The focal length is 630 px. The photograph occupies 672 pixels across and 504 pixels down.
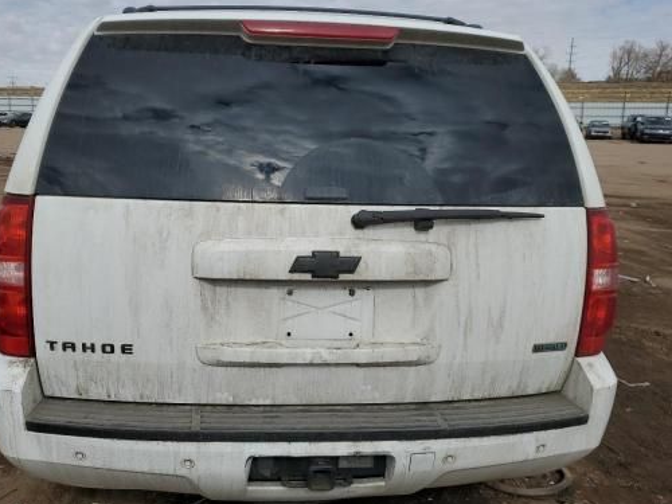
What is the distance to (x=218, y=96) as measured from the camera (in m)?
2.19

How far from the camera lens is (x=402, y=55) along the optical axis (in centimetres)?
232

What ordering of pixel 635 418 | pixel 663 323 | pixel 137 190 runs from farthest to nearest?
pixel 663 323 > pixel 635 418 > pixel 137 190

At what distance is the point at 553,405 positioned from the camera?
93.0 inches

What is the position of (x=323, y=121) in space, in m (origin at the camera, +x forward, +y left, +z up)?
(2.21, 0.05, 0.45)

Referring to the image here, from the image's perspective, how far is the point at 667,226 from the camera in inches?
468

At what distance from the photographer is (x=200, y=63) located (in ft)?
7.26

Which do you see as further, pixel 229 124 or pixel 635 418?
pixel 635 418

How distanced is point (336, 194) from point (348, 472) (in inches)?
37.9

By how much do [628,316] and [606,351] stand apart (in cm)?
126

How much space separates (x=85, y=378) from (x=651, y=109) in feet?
215

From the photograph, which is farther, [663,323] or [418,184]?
[663,323]

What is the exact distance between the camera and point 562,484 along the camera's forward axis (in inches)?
127

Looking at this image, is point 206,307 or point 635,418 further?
point 635,418

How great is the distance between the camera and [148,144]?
211 centimetres

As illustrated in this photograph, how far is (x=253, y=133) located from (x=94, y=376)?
999mm

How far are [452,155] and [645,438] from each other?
8.36ft

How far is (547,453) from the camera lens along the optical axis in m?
2.30

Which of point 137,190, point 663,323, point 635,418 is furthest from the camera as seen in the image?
point 663,323

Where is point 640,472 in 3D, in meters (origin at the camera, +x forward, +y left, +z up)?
(3.43, -1.64, -1.19)

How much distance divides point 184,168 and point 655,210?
1391cm

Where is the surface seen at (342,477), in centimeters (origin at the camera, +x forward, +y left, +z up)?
(217, -2, -79)

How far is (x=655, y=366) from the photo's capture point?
16.4 ft
